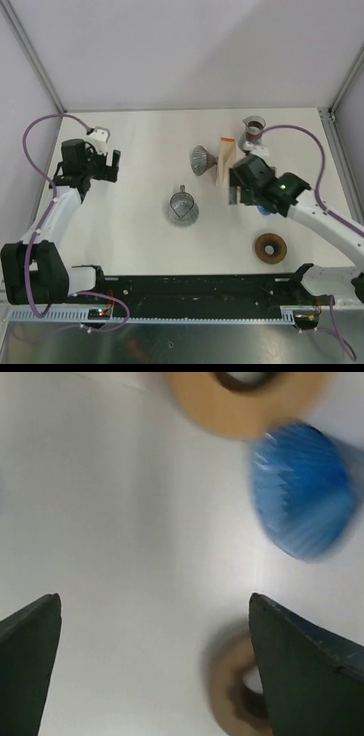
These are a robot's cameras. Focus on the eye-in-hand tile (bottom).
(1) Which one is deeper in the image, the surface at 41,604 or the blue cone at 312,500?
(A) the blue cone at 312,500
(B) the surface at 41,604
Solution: (A) the blue cone at 312,500
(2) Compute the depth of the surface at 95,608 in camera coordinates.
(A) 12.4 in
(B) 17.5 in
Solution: (A) 12.4 in
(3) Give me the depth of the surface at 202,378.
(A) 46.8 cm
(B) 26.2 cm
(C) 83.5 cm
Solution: (B) 26.2 cm
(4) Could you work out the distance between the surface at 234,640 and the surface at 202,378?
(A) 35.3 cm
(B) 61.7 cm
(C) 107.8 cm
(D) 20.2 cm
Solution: (D) 20.2 cm
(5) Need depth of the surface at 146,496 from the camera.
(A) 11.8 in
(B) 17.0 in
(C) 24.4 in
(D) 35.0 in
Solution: (A) 11.8 in
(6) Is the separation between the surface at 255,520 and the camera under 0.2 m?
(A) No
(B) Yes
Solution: (A) No
